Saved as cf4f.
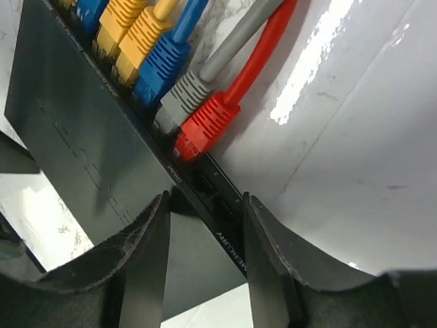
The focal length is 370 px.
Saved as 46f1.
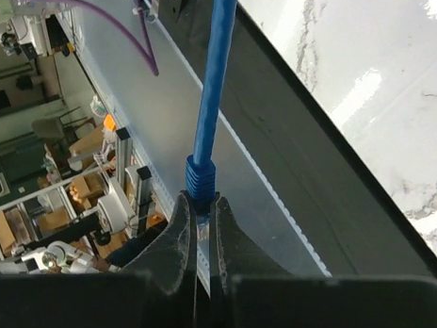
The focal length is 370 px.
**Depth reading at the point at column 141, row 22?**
About 511 millimetres

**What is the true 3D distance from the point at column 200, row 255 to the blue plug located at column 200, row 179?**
About 44 millimetres

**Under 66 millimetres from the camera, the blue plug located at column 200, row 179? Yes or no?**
No

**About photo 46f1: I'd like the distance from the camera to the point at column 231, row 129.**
About 431 millimetres

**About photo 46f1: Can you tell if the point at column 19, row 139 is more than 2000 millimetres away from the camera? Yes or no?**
Yes

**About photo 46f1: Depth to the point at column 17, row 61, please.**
About 4927 millimetres

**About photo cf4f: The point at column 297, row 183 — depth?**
About 140 millimetres

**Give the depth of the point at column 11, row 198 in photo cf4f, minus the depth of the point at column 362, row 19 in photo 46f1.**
125 millimetres

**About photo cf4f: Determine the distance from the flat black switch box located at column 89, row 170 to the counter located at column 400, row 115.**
About 143 millimetres

